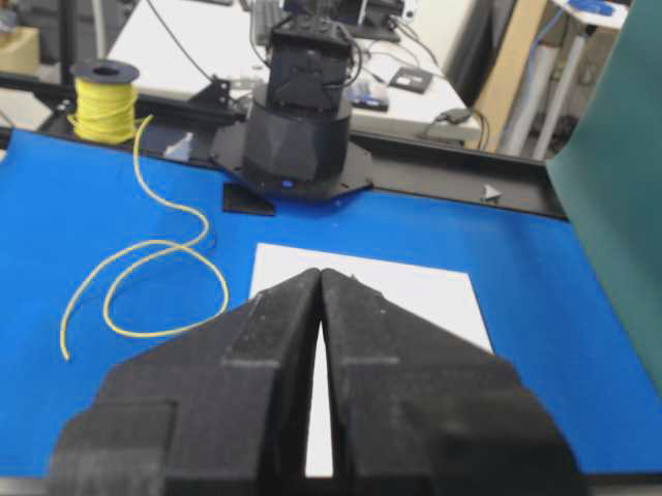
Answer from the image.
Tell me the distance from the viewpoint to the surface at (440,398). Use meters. Roughly 0.075 m from the viewpoint.
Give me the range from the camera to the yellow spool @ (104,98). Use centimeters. Its depth is about 78.0 cm.
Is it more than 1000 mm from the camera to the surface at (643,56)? no
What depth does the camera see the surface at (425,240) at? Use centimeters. Depth: 74.9 cm.
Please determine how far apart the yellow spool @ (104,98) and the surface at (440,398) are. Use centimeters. It comes to 78.1 cm.
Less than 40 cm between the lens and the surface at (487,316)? no
